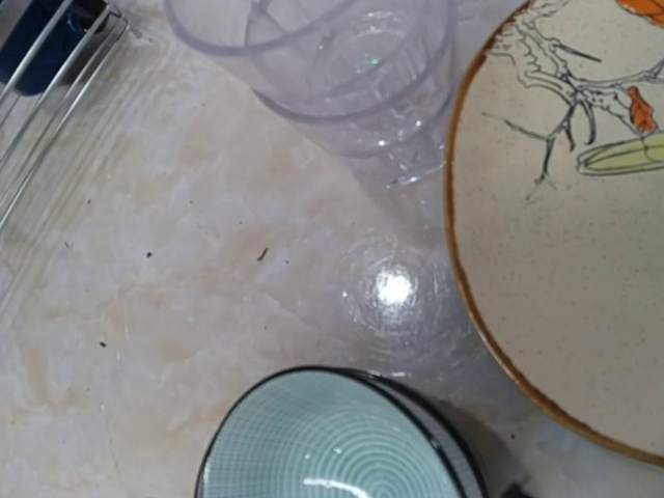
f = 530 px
Could you tell me how far apart the tumbler at pixel (x=332, y=73) and the point at (x=492, y=323) really are? [m] Roughly is fine.
0.10 m.

distance from camera to the teal bowl at pixel (x=332, y=446)? [m] Roughly is fine.
0.20 m.

Which one's further back, the point at (x=612, y=389) or the point at (x=538, y=212)?
The point at (x=538, y=212).

Say whether the tumbler at pixel (x=332, y=73) is located less than 0.41 m from the camera that shot this. Return a boolean.
True

